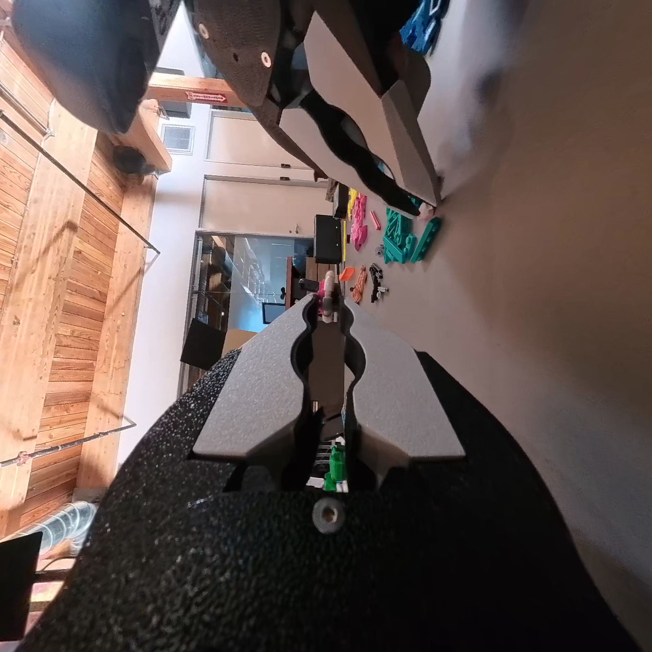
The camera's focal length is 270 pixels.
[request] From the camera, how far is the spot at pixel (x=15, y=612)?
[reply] Its depth is about 50.6 centimeters.
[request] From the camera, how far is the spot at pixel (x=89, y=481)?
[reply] Its depth is about 332.8 centimeters.
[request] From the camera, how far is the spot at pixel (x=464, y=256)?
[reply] Its depth is about 13.5 centimeters.
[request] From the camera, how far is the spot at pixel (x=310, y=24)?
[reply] Its depth is about 11.6 centimeters.
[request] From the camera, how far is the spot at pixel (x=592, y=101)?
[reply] Its depth is about 7.7 centimeters.
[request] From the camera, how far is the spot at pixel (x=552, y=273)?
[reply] Its depth is about 8.7 centimeters.
